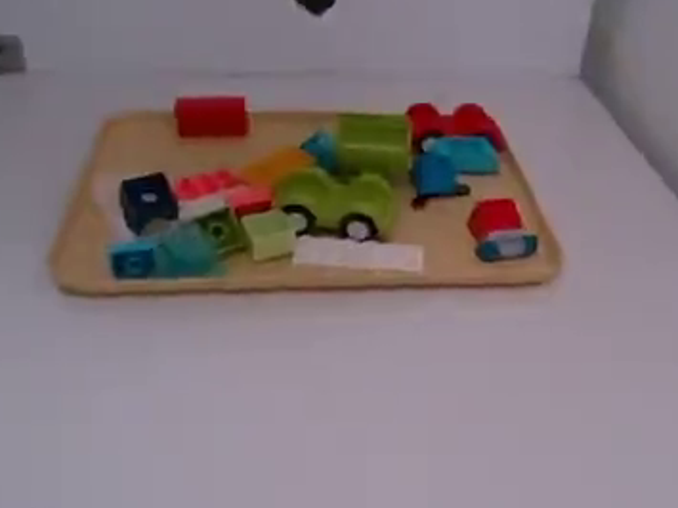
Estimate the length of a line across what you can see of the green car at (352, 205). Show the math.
Actual size ≈ 9.5 cm
Opposite edges: (275, 200), (396, 209)
Apparent size = √((396 - 275)² + (209 - 200)²) = 121 px
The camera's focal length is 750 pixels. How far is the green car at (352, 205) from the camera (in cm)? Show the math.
Distance from the camera = focal length · actual size / apparent size = 750 · 9.5 / 121 = 58.9 cm
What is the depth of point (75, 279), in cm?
52.0
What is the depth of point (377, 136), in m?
0.644
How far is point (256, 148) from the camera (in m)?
0.694
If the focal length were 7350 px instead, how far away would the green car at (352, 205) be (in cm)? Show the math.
Distance from the camera = focal length · actual size / apparent size = 7350 · 9.5 / 121 = 577.1 cm
